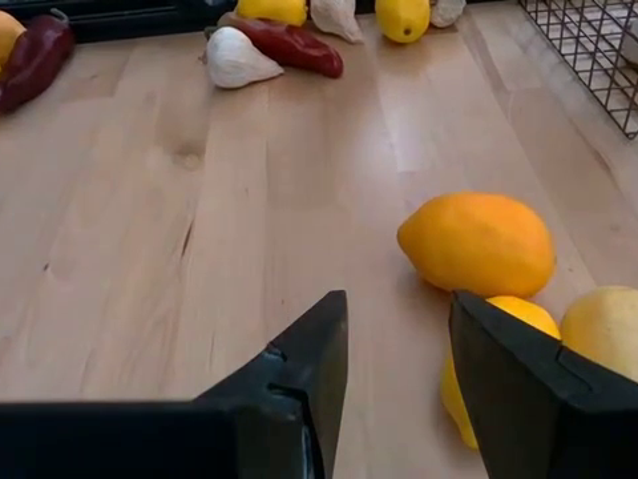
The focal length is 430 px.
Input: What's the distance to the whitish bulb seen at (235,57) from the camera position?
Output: The depth is 0.370 m.
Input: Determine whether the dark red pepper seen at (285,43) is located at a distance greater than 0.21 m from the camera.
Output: Yes
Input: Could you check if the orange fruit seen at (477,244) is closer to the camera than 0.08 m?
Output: No
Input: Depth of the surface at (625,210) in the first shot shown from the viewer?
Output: I'd say 0.258 m.
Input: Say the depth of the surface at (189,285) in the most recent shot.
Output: The depth is 0.262 m.
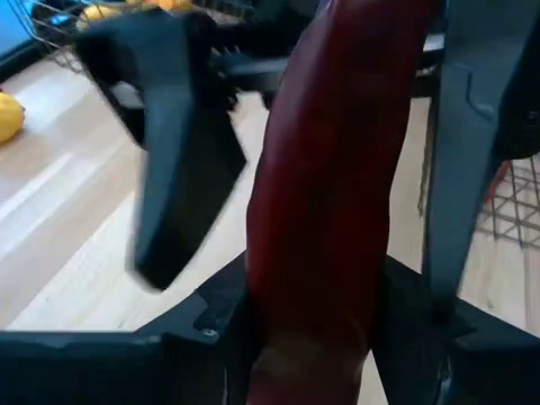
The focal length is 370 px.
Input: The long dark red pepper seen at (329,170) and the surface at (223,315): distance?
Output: Close to 0.035 m.
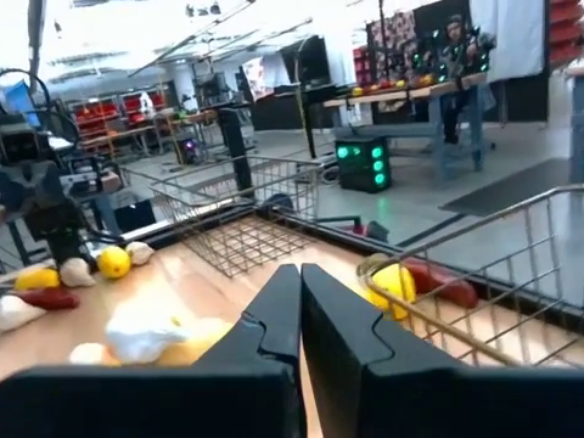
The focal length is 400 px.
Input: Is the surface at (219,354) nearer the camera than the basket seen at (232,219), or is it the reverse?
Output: It's the surface at (219,354).
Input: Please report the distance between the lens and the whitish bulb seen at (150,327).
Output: 0.327 m or so.
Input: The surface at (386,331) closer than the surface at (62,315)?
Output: Yes
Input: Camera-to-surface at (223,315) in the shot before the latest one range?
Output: Maybe 0.066 m.
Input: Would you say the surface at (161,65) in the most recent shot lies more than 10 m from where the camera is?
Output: No
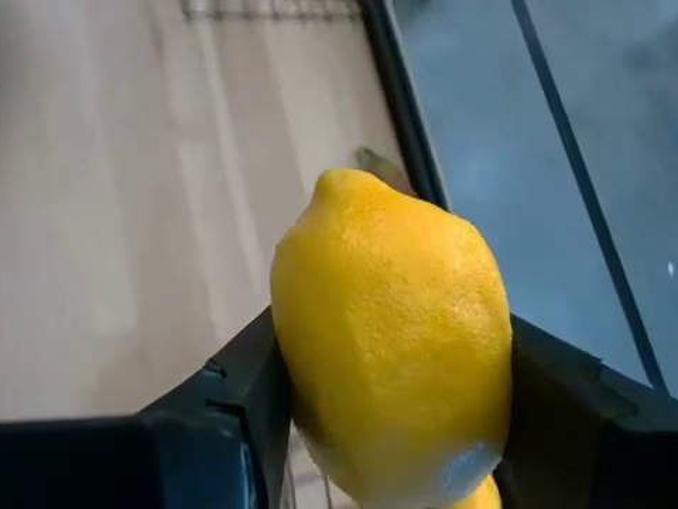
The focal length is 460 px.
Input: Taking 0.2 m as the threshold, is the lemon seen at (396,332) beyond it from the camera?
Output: No
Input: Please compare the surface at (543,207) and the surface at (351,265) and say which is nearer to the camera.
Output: The closer one is the surface at (351,265).
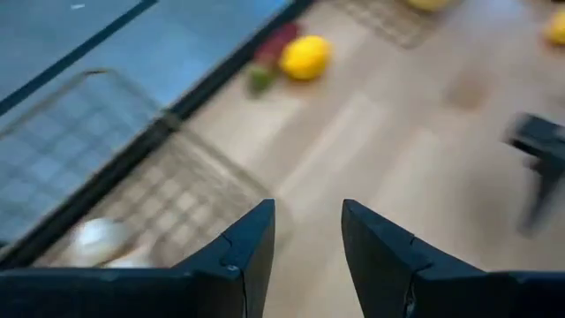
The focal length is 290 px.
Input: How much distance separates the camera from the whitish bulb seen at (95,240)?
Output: 0.267 m or so.
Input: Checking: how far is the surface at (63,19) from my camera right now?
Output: It's roughly 1.514 m from the lens.
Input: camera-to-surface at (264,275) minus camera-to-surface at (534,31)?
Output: Depth difference is -0.351 m.
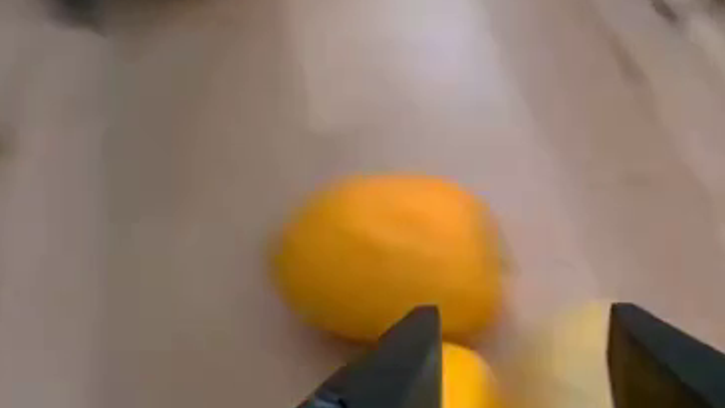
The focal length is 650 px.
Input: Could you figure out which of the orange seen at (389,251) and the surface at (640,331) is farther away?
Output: That would be the orange seen at (389,251).
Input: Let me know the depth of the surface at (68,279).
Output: Depth: 0.280 m.
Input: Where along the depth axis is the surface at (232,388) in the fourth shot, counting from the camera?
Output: About 0.068 m from the camera.
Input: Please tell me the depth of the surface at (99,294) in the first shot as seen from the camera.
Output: Depth: 0.265 m.
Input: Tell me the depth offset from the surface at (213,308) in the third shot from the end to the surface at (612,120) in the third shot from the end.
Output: The surface at (612,120) in the third shot from the end is farther by 1.522 m.
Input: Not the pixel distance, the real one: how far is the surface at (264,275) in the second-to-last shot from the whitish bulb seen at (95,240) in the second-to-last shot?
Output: I'd say 0.260 m.
